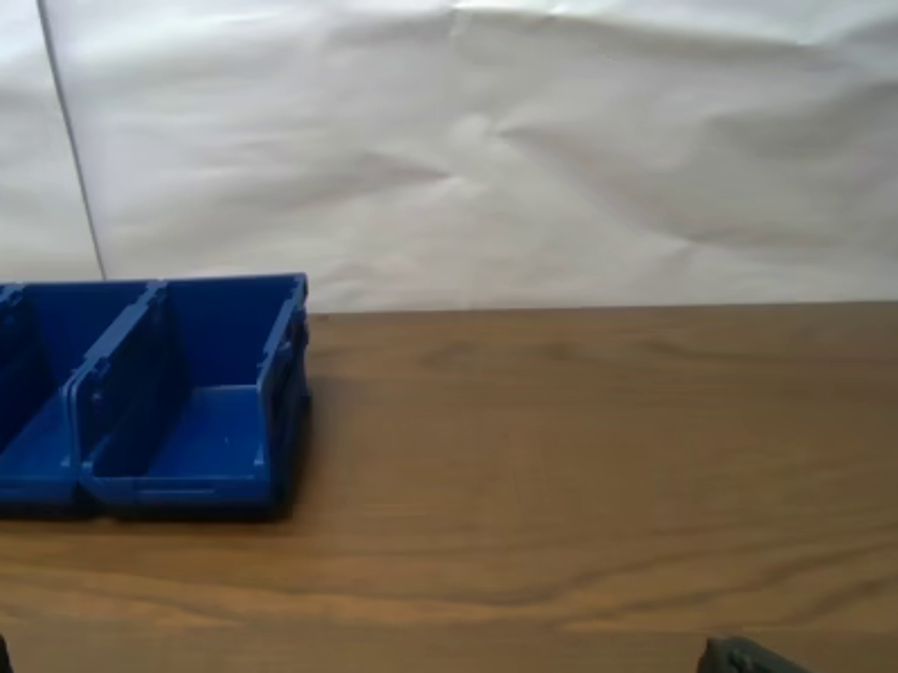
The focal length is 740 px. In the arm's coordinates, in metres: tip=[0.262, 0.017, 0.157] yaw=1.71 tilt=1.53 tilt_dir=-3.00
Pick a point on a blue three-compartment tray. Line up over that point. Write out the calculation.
Blue three-compartment tray: at (14, 395)
Going straight down, the gripper lands: below the image
Offset right in the image ≈ -0.239 m
Offset up in the image ≈ 0.336 m
Image right, in the arm's axes = (cos(yaw), sin(yaw)) = (cos(1.71), sin(1.71)) = (-0.139, 0.990)
Image up, in the arm's axes = (-sin(yaw), cos(yaw)) = (-0.990, -0.139)
Move = offset right × image right + offset up × image up = -0.239 × (-0.139, 0.990) + 0.336 × (-0.990, -0.139) = (-0.299, -0.283) m
Goal = tip + move = (0.262, 0.017) + (-0.299, -0.283) = (-0.037, -0.266) m
Distance to move = √((-0.299)² + (-0.283)²) = 0.412 m
Lined up before moving (within 0.02 m)? 0.412 ≥ 0.02, so no
